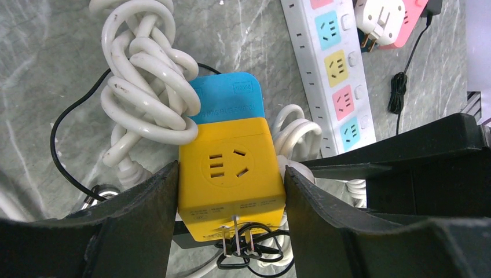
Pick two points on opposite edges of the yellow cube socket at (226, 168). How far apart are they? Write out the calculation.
Actual span ≈ 5.8 cm
Edges: (218, 122), (234, 215)
Apparent span = sqrt((234 - 218)^2 + (215 - 122)^2) = 94 px
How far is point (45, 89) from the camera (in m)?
0.174
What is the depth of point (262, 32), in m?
0.258
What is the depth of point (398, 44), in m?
0.336
